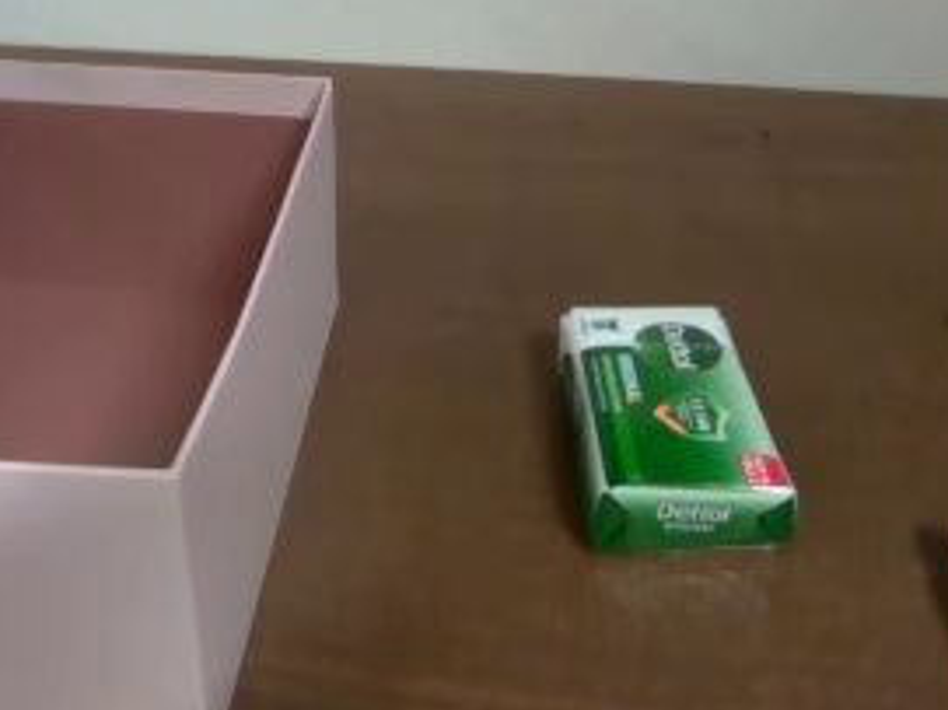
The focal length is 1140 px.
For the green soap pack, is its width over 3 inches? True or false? false
